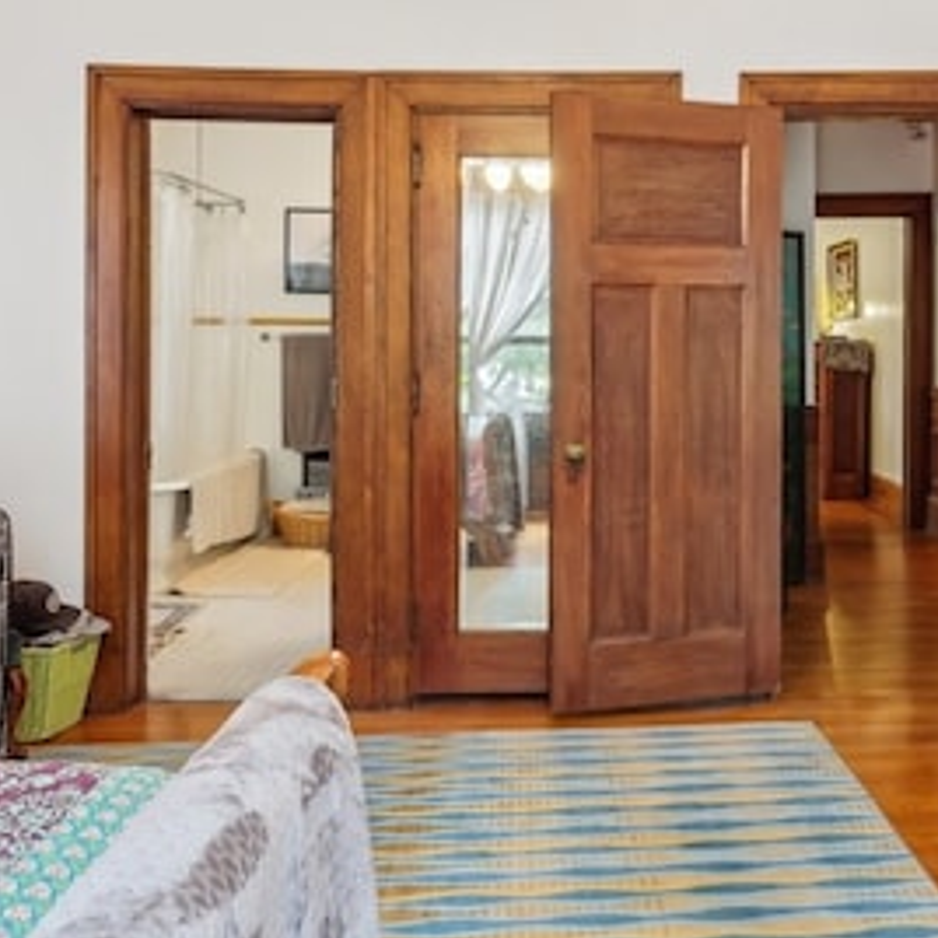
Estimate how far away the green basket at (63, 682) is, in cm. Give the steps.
Opposite edges: (61, 637), (52, 740)
Actual span ~ 31.8 cm
Span in the image = sqrt((61 - 52)**2 + (740 - 637)**2) = 103 px
Focal length ~ 1100 px
Distance = focal length * actual span / span in the image = 1100 * 31.8 / 103 = 339.6 cm
